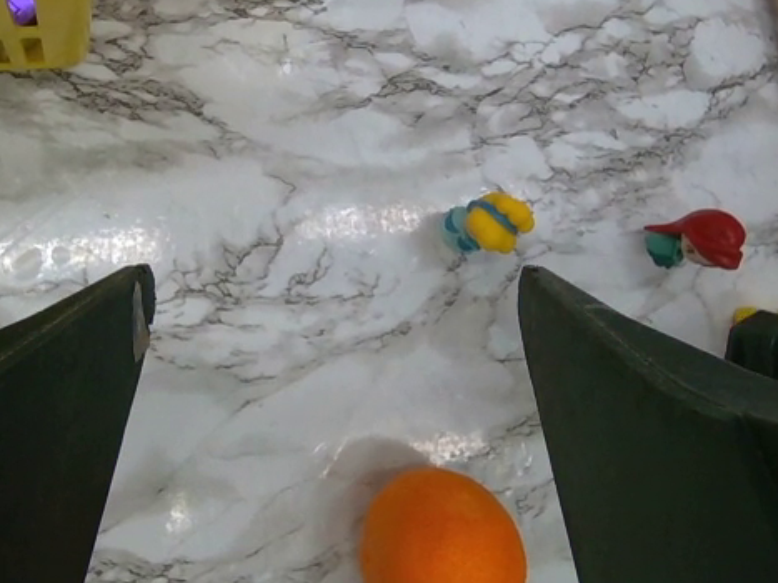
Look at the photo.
[INFO] width (the yellow toy at pixel [492, 224]): 2.8 cm
[INFO] Distance (the orange ball at pixel [440, 533], the yellow toy at pixel [492, 224]): 14.0 cm
[INFO] less depth (the orange ball vs the yellow toy at pixel [492, 224]): the orange ball
